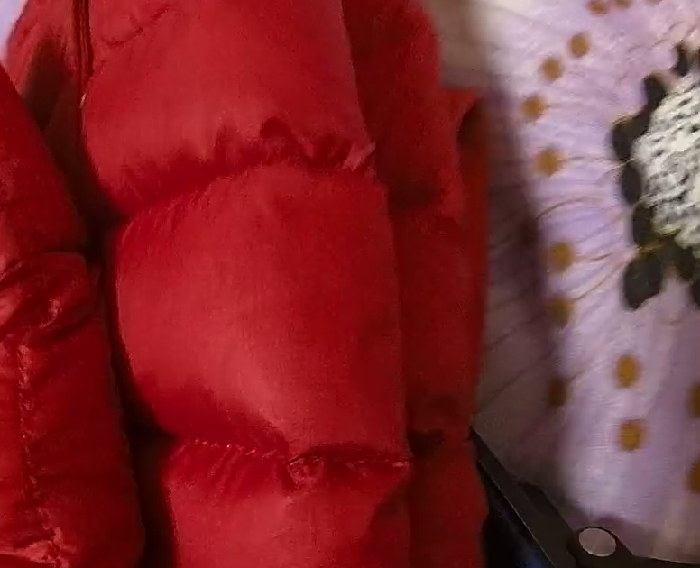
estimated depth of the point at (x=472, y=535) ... 74 mm
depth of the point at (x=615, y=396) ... 75 mm
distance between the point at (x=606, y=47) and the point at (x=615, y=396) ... 60 mm
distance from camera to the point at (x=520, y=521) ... 78 mm
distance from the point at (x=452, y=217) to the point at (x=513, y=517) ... 48 mm
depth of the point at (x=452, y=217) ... 86 mm
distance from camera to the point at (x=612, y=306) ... 79 mm
